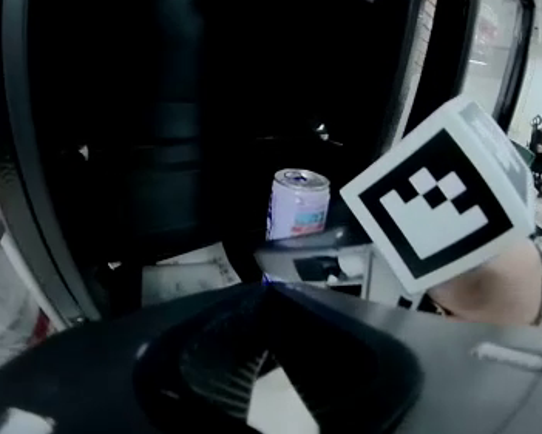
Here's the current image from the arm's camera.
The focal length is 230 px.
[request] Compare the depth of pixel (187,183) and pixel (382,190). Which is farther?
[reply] pixel (187,183)
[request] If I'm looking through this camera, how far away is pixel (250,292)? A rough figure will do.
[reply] 10cm
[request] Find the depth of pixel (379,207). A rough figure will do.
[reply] 10cm
